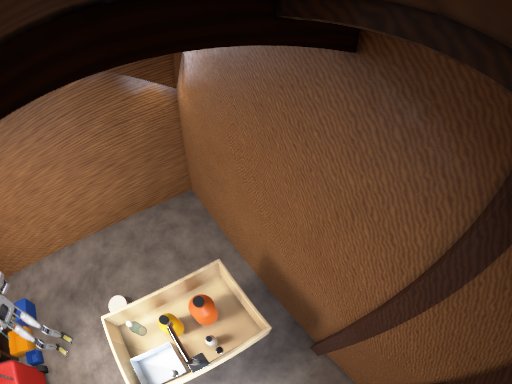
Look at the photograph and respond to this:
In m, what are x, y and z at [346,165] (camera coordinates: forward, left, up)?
(0.933, -0.412, 0.121)

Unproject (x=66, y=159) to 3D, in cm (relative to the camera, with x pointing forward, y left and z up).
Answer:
(201.4, 240.0, 41.2)

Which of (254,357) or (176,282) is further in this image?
(254,357)

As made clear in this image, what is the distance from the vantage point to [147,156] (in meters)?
2.81

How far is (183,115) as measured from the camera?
261.6 centimetres

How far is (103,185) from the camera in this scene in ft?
8.46

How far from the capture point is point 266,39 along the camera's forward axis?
0.44 meters

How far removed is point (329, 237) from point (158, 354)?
151.0cm

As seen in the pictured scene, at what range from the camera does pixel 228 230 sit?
2.84 meters

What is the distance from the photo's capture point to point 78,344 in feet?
5.22

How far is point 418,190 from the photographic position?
66.9cm

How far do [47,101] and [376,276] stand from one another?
3.35 m

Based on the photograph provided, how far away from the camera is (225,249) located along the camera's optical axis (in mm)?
2889

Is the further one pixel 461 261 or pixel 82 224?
pixel 82 224

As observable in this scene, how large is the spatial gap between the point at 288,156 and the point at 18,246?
414.1 cm

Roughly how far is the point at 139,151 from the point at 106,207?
104.7 cm

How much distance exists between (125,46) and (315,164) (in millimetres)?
989

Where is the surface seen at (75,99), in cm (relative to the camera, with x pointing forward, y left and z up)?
(172.7, 205.3, 105.2)

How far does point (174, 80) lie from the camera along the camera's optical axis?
240.4cm

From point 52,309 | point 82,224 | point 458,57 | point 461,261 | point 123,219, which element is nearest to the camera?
point 458,57

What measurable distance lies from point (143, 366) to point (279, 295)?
1.61 m

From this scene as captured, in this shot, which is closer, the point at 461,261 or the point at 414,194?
the point at 461,261

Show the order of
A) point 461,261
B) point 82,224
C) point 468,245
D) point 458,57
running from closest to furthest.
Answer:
point 458,57
point 468,245
point 461,261
point 82,224
